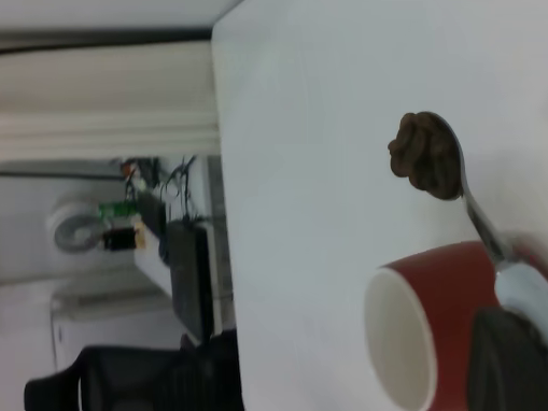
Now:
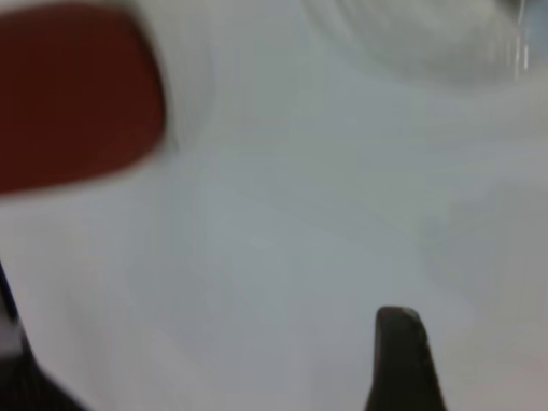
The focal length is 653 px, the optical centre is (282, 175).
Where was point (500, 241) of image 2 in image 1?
out of view
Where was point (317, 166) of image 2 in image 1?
out of view
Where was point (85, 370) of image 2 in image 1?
out of view
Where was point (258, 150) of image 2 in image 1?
out of view
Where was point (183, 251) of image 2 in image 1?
out of view
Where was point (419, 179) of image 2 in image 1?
out of view
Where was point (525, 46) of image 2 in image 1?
out of view
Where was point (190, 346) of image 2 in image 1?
out of view
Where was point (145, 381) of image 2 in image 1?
out of view
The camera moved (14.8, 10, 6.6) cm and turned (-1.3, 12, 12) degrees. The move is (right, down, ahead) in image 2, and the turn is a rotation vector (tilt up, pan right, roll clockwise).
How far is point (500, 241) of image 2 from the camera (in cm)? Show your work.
In image 1: out of view, so can't triangulate
Depth by eye: about 17.7 cm
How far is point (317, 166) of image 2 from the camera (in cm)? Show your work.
In image 1: out of view, so can't triangulate
Depth by eye: about 23.3 cm
